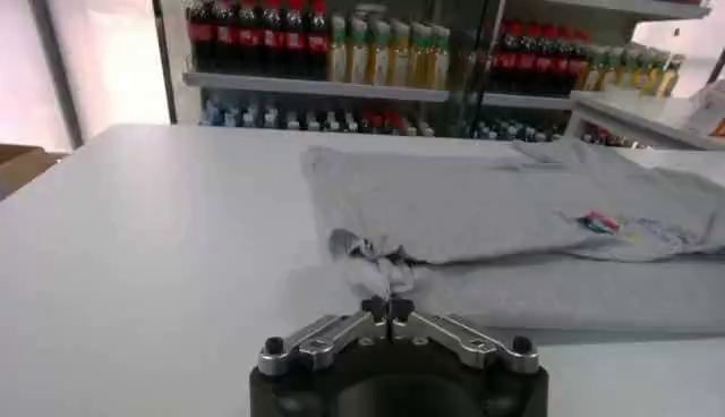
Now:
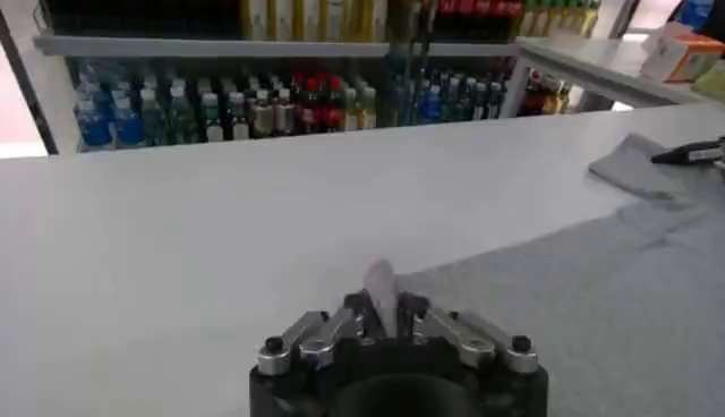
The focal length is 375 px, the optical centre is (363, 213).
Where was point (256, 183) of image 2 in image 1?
[276, 150]
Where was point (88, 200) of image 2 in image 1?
[179, 145]
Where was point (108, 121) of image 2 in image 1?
hidden
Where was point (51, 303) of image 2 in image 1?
[147, 178]
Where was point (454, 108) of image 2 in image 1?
hidden
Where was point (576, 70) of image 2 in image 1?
[624, 122]
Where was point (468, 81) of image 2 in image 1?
[527, 130]
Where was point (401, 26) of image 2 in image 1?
[459, 77]
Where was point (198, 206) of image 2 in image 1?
[236, 155]
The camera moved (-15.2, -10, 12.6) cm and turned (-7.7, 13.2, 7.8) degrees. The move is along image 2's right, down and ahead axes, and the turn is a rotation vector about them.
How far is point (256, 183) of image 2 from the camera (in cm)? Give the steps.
Same point in image 1: (276, 150)
Lens distortion: small
Without the rotation = (276, 150) rotated by (7.7, -13.2, -7.8) degrees = (161, 109)
Shift in x = 161 - 256 = -95 px
Pixels from centre = 161 - 363 = -202 px
Depth = (focal length · move right - pixels from centre · move ahead) / shift = (375 · (-15.2) - (-202) · 12.6) / (-95) = (-5700 - (-2545.2)) / (-95) = -3154.8 / (-95) = 33.2 cm
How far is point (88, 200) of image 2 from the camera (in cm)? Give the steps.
Same point in image 1: (179, 145)
Lens distortion: small
Without the rotation = (179, 145) rotated by (7.7, -13.2, -7.8) degrees = (33, 113)
Shift in y = 113 - 200 = -87 px
Pixels from centre = 113 - 213 = -100 px
Depth = (focal length · move down - pixels from centre · move ahead) / shift = (375 · (-10) - (-100) · 12.6) / (-87) = (-3750 - (-1260)) / (-87) = -2490 / (-87) = 28.6 cm
